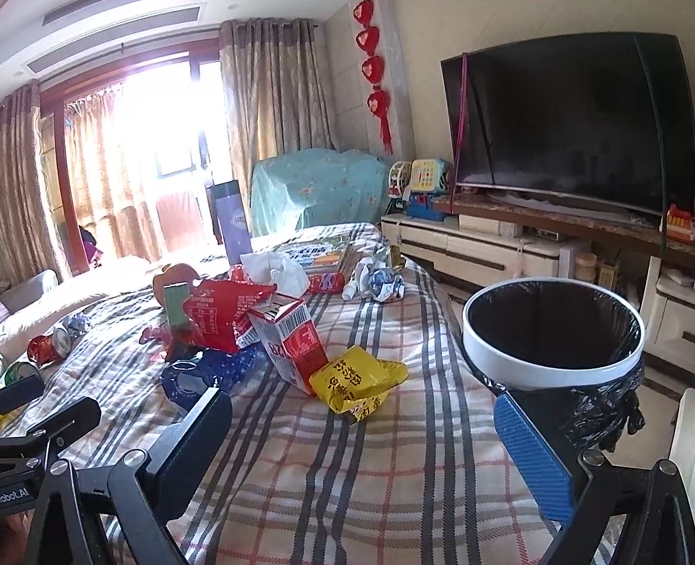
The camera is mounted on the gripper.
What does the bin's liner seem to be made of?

It seems to be made of thin plastic.

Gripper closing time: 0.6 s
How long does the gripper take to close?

The gripper takes 0.6 s to close.

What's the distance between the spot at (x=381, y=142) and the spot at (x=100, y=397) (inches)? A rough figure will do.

87 inches

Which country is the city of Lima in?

Lima is in Peru.

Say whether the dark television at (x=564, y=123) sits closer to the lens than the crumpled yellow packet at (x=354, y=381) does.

No.

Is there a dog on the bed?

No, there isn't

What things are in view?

Bed, wrappers, cans, bin, television, curtains, grippers

